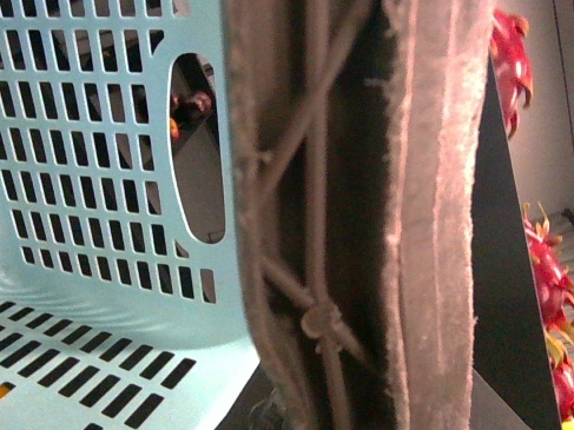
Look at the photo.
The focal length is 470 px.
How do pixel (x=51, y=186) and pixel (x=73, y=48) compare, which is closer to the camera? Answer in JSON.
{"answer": "pixel (x=73, y=48)"}

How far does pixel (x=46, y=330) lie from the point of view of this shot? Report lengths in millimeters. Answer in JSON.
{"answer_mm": 314}

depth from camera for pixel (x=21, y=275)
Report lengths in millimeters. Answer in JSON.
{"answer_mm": 345}

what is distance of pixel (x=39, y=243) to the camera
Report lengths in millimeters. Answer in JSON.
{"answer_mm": 332}

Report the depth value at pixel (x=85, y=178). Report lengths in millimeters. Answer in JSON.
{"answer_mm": 303}

